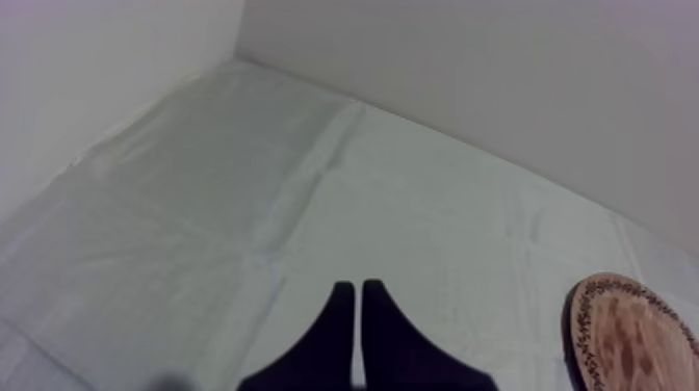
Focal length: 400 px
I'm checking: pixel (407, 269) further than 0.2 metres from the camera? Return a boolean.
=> true
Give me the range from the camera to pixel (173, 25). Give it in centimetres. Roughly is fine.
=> around 48 centimetres
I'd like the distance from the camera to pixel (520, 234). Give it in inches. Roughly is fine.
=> around 19 inches
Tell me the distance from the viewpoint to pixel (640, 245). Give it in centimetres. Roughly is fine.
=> around 53 centimetres
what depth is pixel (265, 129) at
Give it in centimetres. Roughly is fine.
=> around 52 centimetres
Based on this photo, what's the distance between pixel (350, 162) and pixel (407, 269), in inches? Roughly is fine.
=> around 7 inches
